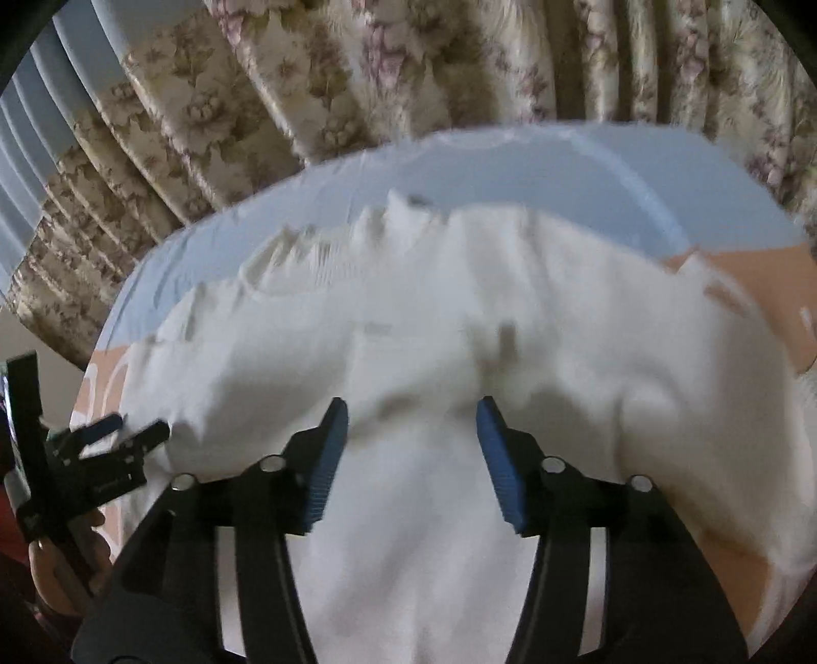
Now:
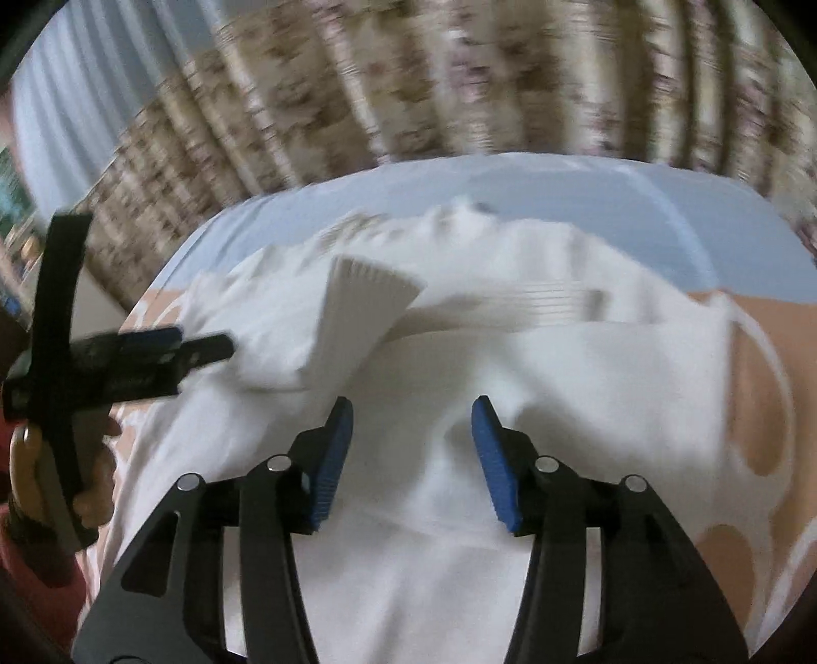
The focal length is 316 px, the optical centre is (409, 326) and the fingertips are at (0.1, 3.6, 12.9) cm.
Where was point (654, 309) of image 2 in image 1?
[630, 286]
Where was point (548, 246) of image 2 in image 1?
[504, 237]
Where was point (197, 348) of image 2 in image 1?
[144, 441]
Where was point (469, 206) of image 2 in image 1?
[404, 201]
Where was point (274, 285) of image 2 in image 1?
[212, 329]
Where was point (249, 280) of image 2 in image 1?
[186, 329]
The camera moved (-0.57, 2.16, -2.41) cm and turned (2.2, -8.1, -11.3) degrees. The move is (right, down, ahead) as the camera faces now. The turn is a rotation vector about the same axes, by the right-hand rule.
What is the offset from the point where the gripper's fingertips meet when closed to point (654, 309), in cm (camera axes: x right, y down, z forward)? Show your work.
Same point in image 1: (630, 286)
Lens distortion: too large to triangulate
Depth by eye: about 15.9 cm
Right of the camera: about 15.9 cm
Down from the camera: about -1.1 cm
Offset = (right, down, depth) - fingertips = (15.9, -1.1, 15.9) - (0.1, 3.6, 12.9) = (15.8, -4.7, 3.0) cm
Is that point where the fingertips would close? no
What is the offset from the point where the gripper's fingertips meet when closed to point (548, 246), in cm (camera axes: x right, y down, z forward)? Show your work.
Same point in image 1: (504, 237)
Lens distortion: too large to triangulate
Depth by eye: about 21.2 cm
Right of the camera: about 10.3 cm
Down from the camera: about -5.9 cm
Offset = (right, down, depth) - fingertips = (10.3, -5.9, 21.2) - (0.1, 3.6, 12.9) = (10.2, -9.5, 8.3) cm
Is that point where the fingertips would close? no
